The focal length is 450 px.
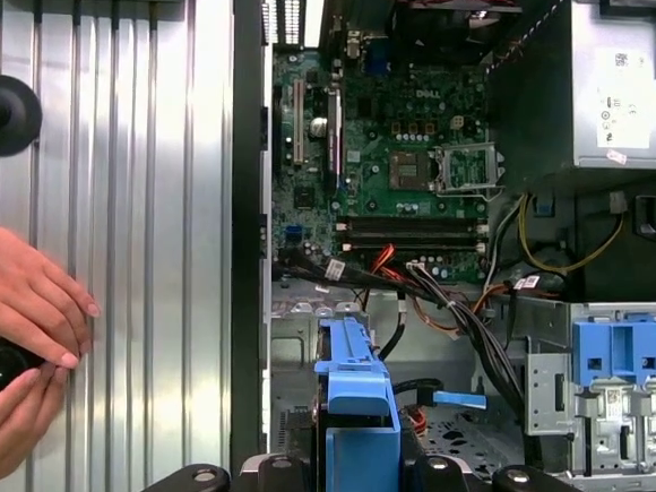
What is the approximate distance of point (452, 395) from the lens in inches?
11.53

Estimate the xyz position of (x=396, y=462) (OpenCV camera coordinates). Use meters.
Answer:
(0.019, 0.059, 0.121)

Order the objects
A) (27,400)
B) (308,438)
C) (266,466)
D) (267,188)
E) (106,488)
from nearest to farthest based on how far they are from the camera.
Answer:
(266,466)
(308,438)
(267,188)
(27,400)
(106,488)

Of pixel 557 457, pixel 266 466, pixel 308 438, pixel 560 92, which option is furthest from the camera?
pixel 560 92

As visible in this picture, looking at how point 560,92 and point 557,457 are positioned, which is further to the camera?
point 560,92

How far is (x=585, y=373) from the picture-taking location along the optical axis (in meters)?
0.324

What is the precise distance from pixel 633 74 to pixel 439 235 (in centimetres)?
21.2

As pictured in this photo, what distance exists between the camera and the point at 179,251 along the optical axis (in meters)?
0.471

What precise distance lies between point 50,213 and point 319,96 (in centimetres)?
30.6

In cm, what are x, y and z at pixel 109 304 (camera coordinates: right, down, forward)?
(-23.0, 6.2, 46.7)

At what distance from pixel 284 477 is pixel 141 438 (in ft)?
1.412

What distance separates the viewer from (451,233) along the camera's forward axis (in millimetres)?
473

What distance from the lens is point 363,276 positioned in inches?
15.59

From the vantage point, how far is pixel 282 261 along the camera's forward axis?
17.54 inches

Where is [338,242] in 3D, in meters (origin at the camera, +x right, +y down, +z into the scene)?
(0.011, -0.003, 0.459)

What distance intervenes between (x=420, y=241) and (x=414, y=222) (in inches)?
0.82

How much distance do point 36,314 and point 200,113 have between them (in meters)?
0.255

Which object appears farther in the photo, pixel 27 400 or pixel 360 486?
pixel 27 400

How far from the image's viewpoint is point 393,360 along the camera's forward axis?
48.5 centimetres

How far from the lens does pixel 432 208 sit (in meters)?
0.478

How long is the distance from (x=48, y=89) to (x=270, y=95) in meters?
0.301

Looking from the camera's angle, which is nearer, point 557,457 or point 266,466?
point 266,466

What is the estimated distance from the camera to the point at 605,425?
0.335m
